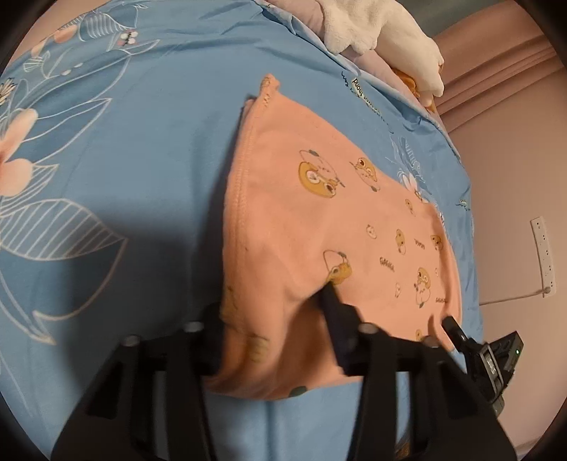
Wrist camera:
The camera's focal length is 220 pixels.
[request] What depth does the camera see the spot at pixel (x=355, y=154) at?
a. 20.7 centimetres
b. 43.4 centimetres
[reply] a.
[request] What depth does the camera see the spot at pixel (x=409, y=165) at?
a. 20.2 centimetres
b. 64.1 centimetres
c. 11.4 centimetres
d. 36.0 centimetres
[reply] d.
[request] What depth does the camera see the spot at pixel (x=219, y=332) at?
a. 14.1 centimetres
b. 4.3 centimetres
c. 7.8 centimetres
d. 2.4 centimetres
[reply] c.
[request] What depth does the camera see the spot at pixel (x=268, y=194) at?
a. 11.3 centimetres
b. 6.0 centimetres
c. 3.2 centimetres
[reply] a.
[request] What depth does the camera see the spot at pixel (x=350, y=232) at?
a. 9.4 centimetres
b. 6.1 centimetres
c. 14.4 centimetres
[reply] c.
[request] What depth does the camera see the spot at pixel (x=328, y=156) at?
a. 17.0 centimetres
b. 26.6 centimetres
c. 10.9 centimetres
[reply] a.
